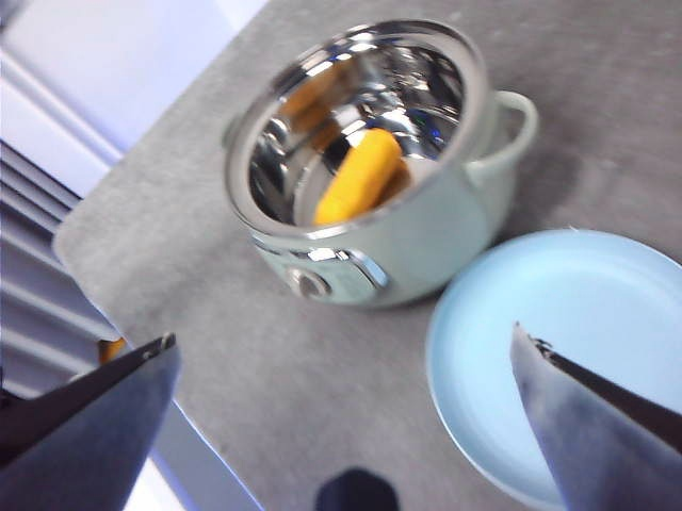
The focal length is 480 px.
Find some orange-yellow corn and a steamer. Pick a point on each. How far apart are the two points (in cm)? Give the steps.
Orange-yellow corn: pixel (361, 176), depth ≈ 42.9 cm
Steamer: pixel (426, 250), depth ≈ 36.7 cm
Offset in the image plane ≈ 8.3 cm
Depth offset = 42.9 - 36.7 = 6.2 cm
Distance = sqrt(offset in the image plane^2 + depth offset^2) = sqrt(8.3^2 + 6.2^2) = 10.4 cm
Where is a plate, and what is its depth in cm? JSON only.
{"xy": [554, 320], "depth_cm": 37.1}
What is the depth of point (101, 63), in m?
1.302
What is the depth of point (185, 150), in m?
0.748
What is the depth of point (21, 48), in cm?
117.5
